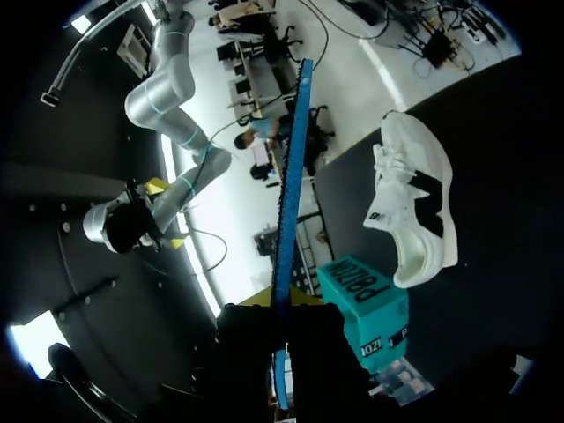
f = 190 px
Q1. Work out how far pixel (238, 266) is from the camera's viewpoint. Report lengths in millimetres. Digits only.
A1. 3301

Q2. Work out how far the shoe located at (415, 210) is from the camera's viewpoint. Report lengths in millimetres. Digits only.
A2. 212

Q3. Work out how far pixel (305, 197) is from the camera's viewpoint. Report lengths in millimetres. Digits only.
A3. 3328

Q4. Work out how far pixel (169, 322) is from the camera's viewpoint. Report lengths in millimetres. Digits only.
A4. 2449

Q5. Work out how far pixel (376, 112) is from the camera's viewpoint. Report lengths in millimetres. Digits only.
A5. 1200

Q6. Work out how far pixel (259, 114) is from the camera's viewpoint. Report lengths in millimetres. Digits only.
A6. 2630

